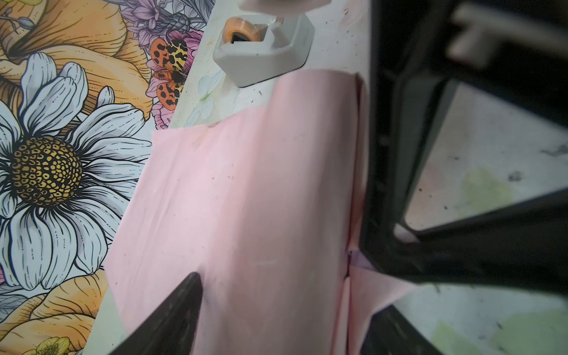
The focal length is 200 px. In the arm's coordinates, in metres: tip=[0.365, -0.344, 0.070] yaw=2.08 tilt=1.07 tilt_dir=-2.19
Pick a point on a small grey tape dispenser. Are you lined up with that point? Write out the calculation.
Small grey tape dispenser: at (264, 46)
Where the gripper would land if it went straight down: (327, 281)
Offset right in the image ~ -0.029 m
Offset up in the image ~ 0.212 m
Image right, in the arm's axes = (cos(yaw), sin(yaw)) = (cos(2.08), sin(2.08)) = (-0.487, 0.873)
Image up, in the arm's axes = (-sin(yaw), cos(yaw)) = (-0.873, -0.487)
Move = offset right * image right + offset up * image up = -0.029 * (-0.487, 0.873) + 0.212 * (-0.873, -0.487) = (-0.171, -0.129) m
New position = tip + move = (0.365, -0.344) + (-0.171, -0.129) = (0.194, -0.473) m
Distance to move = sqrt((-0.171)**2 + (-0.129)**2) = 0.214 m
Lined up (within 0.02 m)? 0.214 >= 0.02, so no
